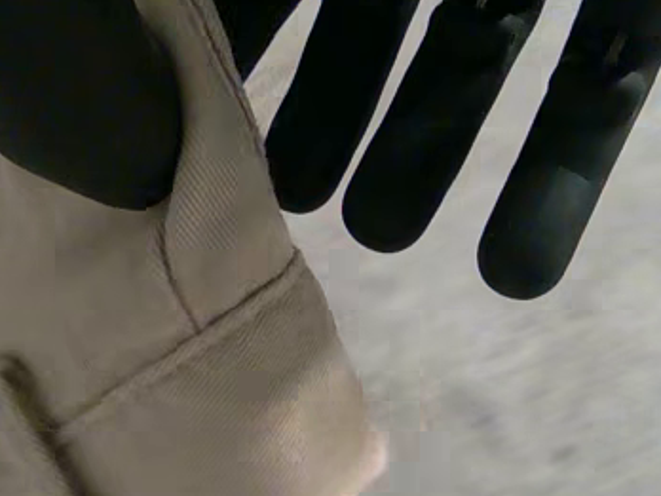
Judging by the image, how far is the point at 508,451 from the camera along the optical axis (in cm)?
52.5

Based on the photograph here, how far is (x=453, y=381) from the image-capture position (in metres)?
0.52

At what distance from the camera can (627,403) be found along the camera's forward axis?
1.769 ft

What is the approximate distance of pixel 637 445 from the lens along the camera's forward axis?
0.54m

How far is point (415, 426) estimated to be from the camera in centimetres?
51.5

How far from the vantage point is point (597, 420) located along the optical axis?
0.54 meters

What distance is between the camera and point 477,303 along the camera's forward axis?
20.60 inches

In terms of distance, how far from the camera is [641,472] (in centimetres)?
54.0
